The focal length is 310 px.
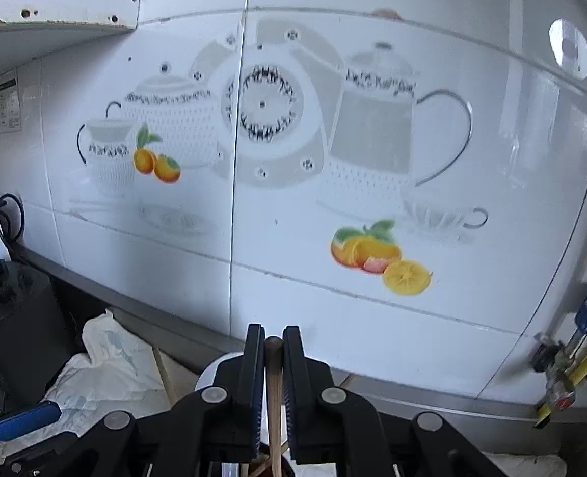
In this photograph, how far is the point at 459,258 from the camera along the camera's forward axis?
0.257 metres

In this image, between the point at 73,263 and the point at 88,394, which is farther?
the point at 73,263

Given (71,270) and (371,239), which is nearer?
(371,239)

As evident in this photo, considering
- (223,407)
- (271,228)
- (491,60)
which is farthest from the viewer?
(271,228)

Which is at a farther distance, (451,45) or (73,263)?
(73,263)

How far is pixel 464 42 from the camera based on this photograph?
18.3 centimetres

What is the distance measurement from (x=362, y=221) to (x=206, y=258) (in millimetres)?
173

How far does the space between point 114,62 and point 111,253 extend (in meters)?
0.255

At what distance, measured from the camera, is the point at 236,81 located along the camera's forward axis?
0.811 ft

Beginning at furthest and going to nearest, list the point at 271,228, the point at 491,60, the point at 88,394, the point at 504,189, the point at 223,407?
1. the point at 88,394
2. the point at 271,228
3. the point at 504,189
4. the point at 491,60
5. the point at 223,407

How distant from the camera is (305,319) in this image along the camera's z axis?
0.334 metres

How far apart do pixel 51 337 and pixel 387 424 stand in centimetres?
48.7

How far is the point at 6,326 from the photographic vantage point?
261mm

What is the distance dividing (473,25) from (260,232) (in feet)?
0.898

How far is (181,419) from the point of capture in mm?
64

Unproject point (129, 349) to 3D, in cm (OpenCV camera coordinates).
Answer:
(-24.4, 16.6, 40.2)

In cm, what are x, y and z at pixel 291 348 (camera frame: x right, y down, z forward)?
(0.0, 3.8, 10.2)

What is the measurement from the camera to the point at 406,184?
0.808ft

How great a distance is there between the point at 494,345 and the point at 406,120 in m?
0.253

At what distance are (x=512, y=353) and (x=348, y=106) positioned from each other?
1.035ft

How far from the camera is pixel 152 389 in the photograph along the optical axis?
0.391 metres

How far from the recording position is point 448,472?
0.045 meters

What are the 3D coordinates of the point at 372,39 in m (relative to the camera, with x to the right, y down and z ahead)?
(0.064, -0.156, 0.204)
